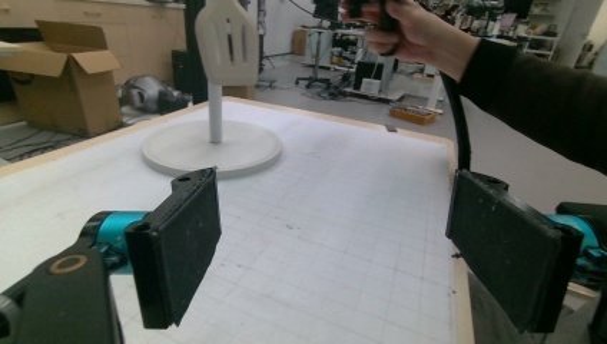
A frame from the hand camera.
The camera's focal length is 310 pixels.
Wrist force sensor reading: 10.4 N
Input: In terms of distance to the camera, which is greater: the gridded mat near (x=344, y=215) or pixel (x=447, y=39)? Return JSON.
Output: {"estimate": "pixel (x=447, y=39)"}
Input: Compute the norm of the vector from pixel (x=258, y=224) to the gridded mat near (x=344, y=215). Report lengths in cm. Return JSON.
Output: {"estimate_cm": 9.8}
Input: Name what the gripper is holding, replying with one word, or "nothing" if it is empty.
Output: Nothing
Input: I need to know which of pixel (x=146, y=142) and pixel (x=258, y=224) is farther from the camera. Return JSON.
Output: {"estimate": "pixel (x=146, y=142)"}
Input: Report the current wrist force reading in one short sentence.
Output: The wrist force sensor reads 10.4 N.
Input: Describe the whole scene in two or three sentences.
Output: Two black gripper jaws with teal parts frame a white work surface marked with a faint grid. A pale slotted spatula hangs from a white stand with a round base, and a person in a dark sleeve reaches in from the right. Behind the table is a cluttered workshop or lab with an open cardboard box on the left.
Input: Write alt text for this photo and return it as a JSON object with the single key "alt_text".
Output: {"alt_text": "View between two black gripper jaws over a white gridded tabletop, with a slotted spatula hanging on a white stand and a person's arm reaching in from the right."}
